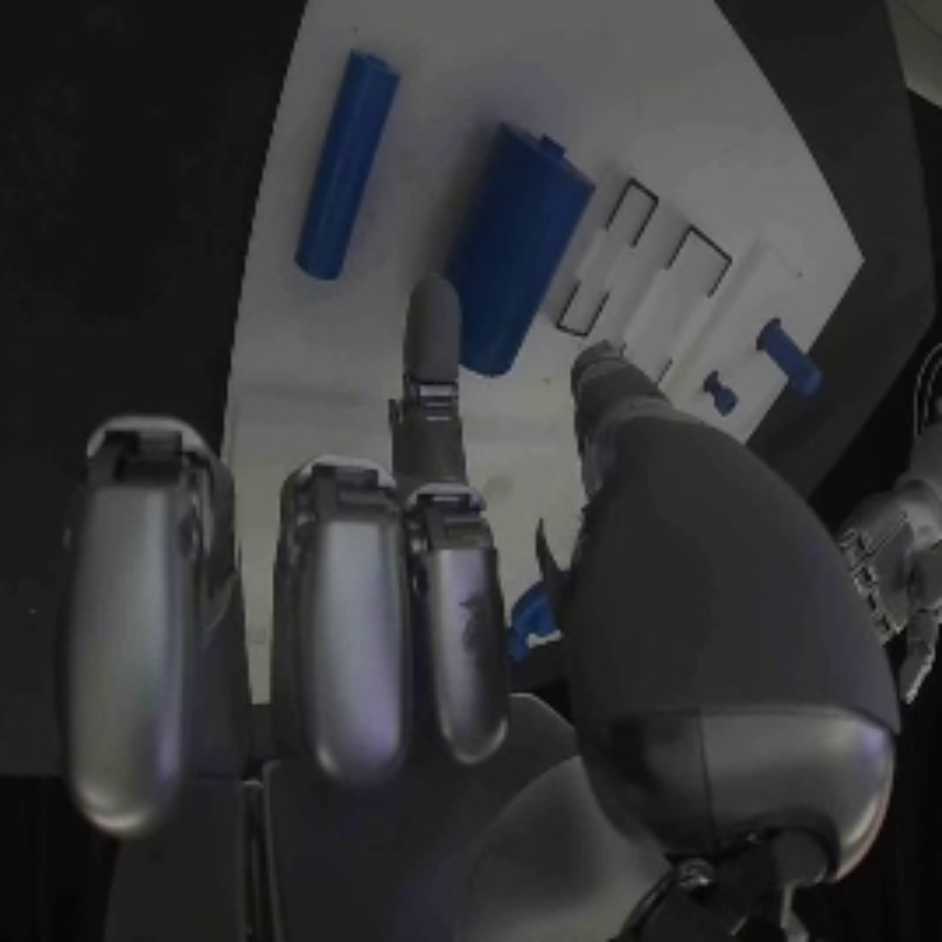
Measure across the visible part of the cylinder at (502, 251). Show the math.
Physical span ~ 3.0 cm
Endpoints: (460, 235), (554, 272)
Apparent span = sqrt((554 - 460)**2 + (272 - 235)**2) = 101 px
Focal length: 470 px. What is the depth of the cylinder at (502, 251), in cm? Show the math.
Distance = focal length * physical span / apparent span = 470 * 3.0 / 101 = 14.0 cm
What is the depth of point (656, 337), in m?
0.205
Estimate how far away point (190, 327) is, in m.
0.130
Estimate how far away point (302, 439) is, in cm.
16.0
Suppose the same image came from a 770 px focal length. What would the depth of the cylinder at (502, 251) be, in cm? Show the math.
Distance = focal length * physical span / apparent span = 770 * 3.0 / 101 = 22.9 cm
